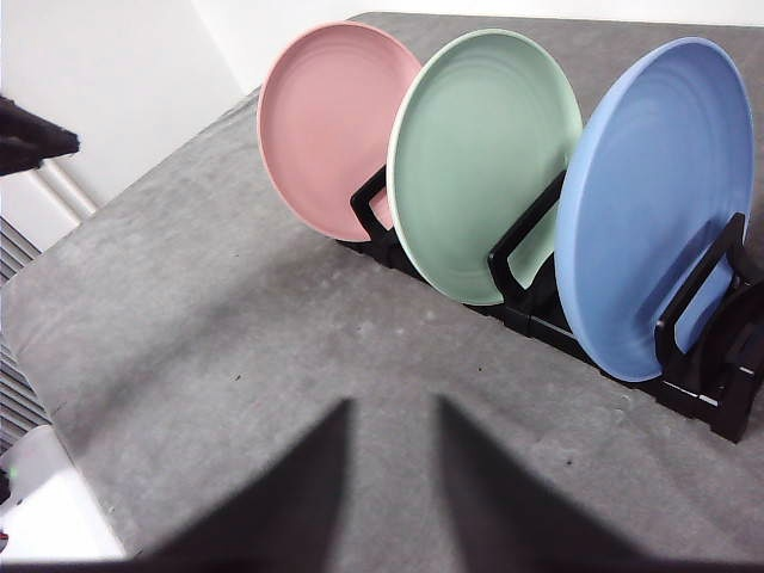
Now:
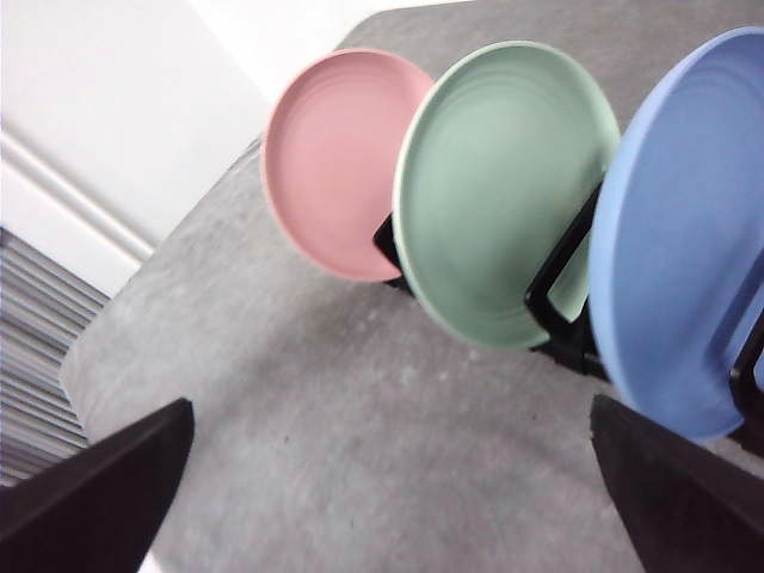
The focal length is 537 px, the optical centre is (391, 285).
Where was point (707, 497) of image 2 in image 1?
on the gripper
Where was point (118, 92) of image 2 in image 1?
[88, 45]
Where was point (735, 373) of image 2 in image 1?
[661, 323]
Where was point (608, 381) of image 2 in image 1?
[547, 342]
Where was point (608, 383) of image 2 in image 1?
[549, 343]
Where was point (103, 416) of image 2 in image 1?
[39, 347]
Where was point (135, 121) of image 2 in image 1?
[100, 77]
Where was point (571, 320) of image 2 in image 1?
[524, 287]
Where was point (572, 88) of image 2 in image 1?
[549, 87]
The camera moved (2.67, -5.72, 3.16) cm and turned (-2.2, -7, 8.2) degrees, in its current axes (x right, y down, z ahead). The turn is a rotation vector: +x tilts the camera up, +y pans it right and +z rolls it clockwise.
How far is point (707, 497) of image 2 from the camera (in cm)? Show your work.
Same point in image 1: it moves with the camera, so can't triangulate
Estimated depth ~ 8.2 cm
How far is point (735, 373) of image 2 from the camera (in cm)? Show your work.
Same point in image 1: (661, 323)
Lens distortion: small
Without the rotation = (661, 323) rotated by (2.2, 7, -8.2) degrees = (750, 258)
Disparity in y = 258 - 373 = -115 px
Pixels from centre = 258 - 285 = -27 px
Depth = (focal length * move down - pixels from centre * move ahead) / disparity = (537 * (-5.72) - (-27) * 3.16) / (-115) = (-3071.64 - (-85.32)) / (-115) = -2986.32 / (-115) = 26.0 cm
